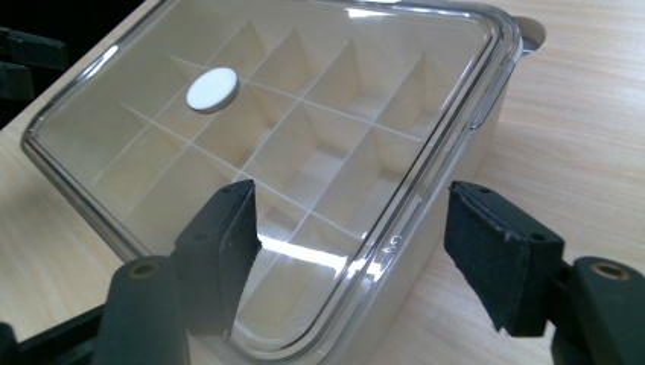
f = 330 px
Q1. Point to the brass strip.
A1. I can't answer that: there isn't a brass strip in the photo.

